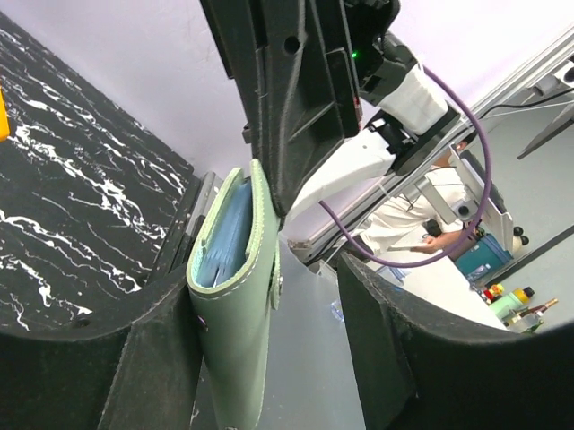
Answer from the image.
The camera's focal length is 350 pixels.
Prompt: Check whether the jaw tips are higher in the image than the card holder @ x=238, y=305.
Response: yep

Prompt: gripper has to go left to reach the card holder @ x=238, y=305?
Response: yep

